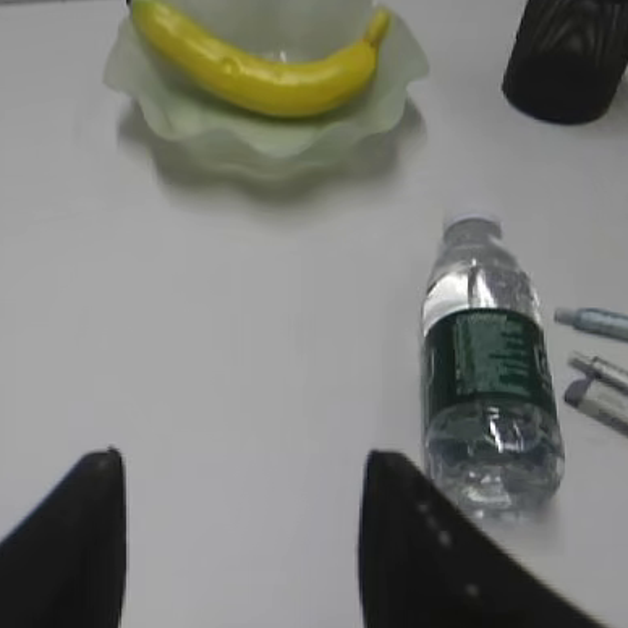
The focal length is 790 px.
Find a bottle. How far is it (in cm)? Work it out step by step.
Position in the image: (491, 373)
Endpoints: (421, 368), (549, 368)
Size in pixels = 549 - 421 = 128 px
Real size ≈ 5.6 cm
Depth = focal length · real size / size in pixels = 790 · 5.6 / 128 = 34.6 cm
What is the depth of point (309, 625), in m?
0.343
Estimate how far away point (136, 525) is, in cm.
37.2
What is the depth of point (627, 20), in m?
0.515
